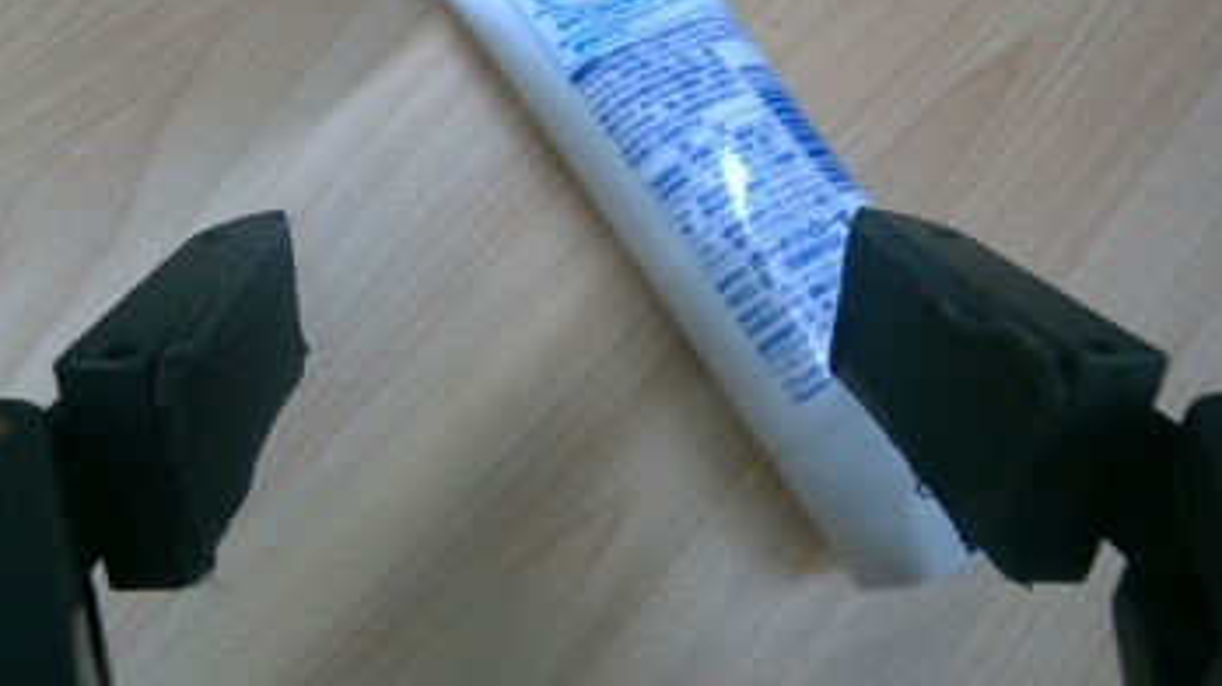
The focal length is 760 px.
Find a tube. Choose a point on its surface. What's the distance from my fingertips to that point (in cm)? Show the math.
Where the fingertips would meet: at (582, 280), depth ≈ 11.2 cm
Tube: at (691, 176), depth ≈ 13.6 cm
Forward = object depth − fingertip depth = 13.6 − 11.2 = 2.4 cm
Right of the fingertips ≈ 2.2 cm
Down from the fingertips ≈ -1.8 cm
Total distance = √(forward² + right² + down²) = √(2.4² + 2.2² + (-1.8)²) = 3.7 cm
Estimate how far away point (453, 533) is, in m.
0.14
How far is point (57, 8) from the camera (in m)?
0.17
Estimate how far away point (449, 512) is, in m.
0.14
